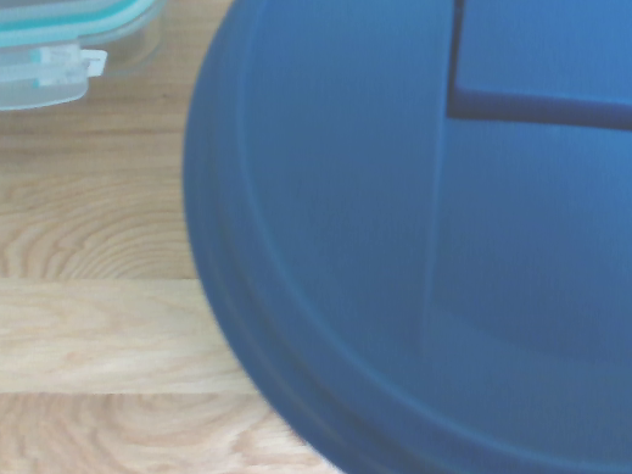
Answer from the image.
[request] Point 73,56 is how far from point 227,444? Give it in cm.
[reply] It's about 17.4 cm.
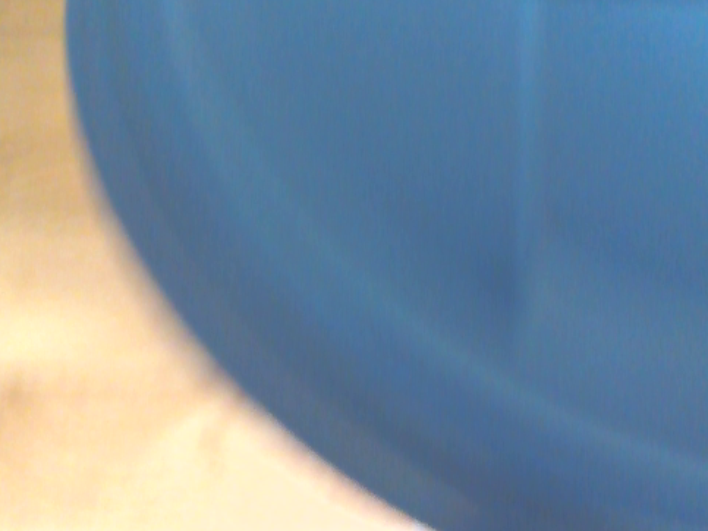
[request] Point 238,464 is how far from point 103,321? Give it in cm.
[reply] It's about 6.2 cm.
